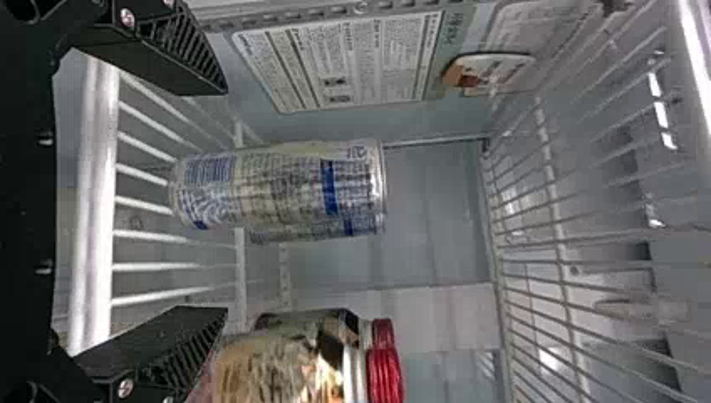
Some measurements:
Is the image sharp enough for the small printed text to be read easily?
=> No, the image is too soft and grainy for the small printed text to be read easily.
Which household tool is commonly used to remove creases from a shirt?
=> A clothes iron
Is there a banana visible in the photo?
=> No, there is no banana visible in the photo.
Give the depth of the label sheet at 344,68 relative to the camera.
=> About 289 millimetres.
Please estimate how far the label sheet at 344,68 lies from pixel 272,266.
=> About 278 millimetres.
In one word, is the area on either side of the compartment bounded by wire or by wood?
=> Wire
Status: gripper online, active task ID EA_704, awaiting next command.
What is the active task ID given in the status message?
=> EA_704
